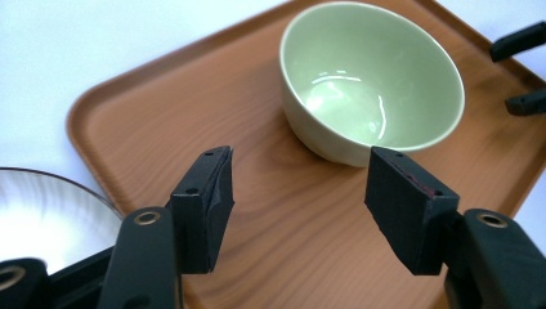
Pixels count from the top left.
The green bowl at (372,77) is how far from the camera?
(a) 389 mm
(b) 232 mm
(b) 232 mm
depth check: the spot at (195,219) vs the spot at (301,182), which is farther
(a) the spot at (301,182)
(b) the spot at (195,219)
(a) the spot at (301,182)
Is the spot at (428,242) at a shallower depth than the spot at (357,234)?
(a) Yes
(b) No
(a) Yes
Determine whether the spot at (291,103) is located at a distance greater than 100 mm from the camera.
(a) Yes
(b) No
(a) Yes
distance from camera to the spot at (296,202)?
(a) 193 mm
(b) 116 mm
(a) 193 mm
